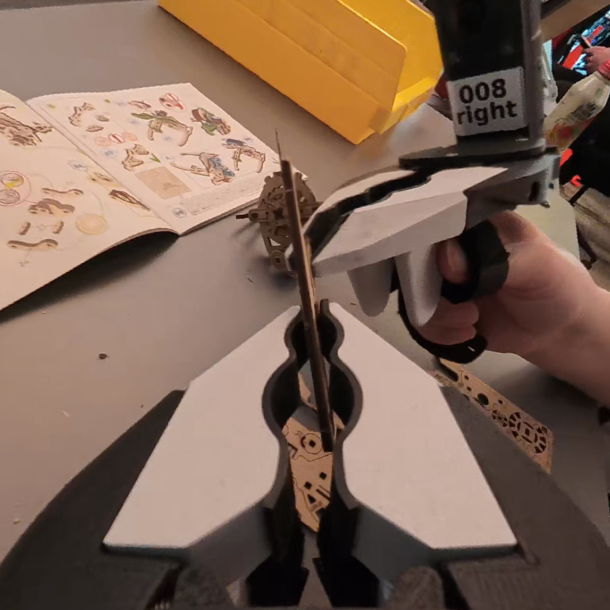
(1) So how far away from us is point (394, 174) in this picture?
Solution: Point (394, 174) has a depth from the camera of 212 millimetres.
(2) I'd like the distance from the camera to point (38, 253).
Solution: Point (38, 253) appears at a camera distance of 218 millimetres.
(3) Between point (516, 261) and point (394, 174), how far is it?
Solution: The distance separating point (394, 174) and point (516, 261) is roughly 76 millimetres.
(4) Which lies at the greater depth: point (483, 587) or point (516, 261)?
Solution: Given point (483, 587) and point (516, 261), the farther one from the lens is point (516, 261).
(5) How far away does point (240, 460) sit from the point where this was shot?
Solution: Relative to the camera, point (240, 460) sits at a depth of 76 millimetres.
